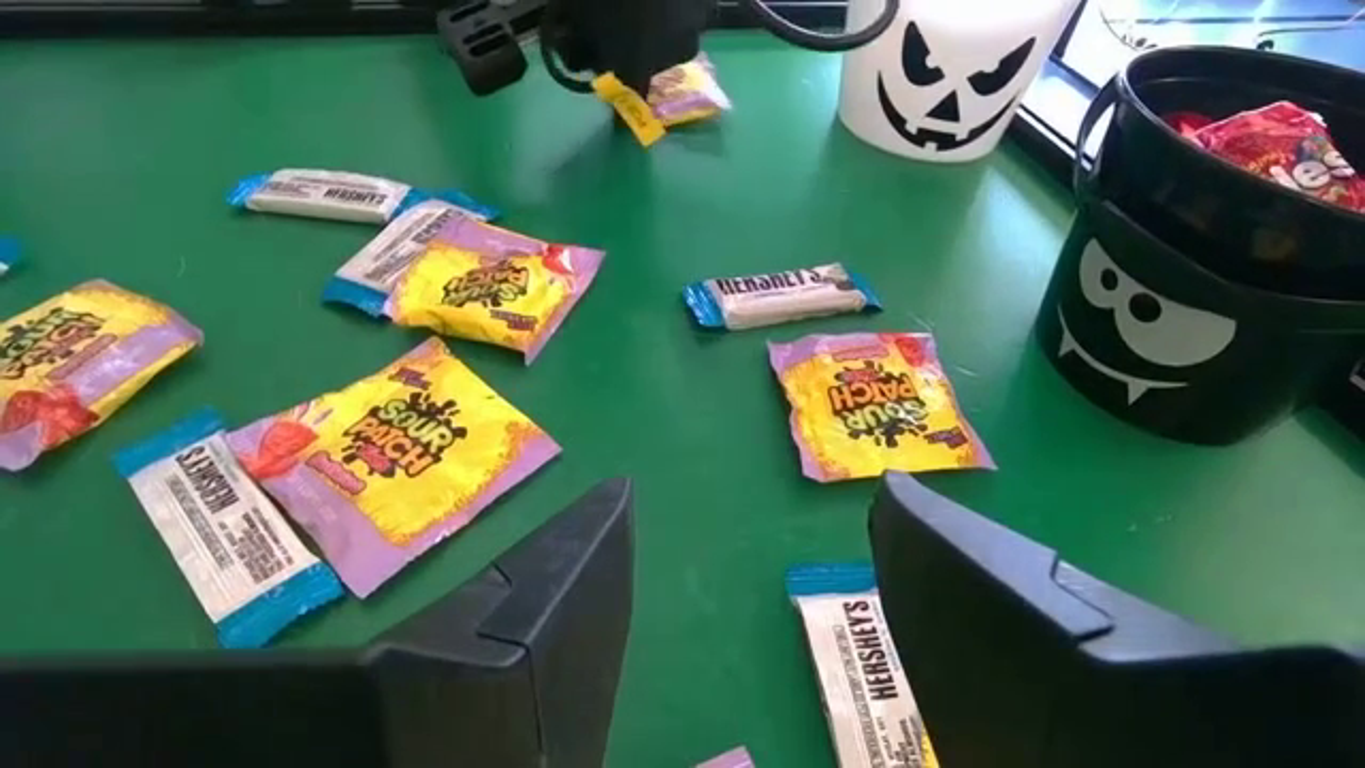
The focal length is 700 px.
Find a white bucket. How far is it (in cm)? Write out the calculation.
Pixel: (941, 75)
Opposite edges: (841, 81), (1031, 81)
Apparent size = 1031 - 841 = 190 px
Physical size ≈ 11.4 cm
Distance from the camera = focal length × physical size / apparent size = 700 × 11.4 / 190 = 42.0 cm
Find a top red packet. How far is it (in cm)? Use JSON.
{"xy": [1272, 139], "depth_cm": 26.0}
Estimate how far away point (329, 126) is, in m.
0.412
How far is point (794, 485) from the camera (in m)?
0.261
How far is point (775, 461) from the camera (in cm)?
26.9
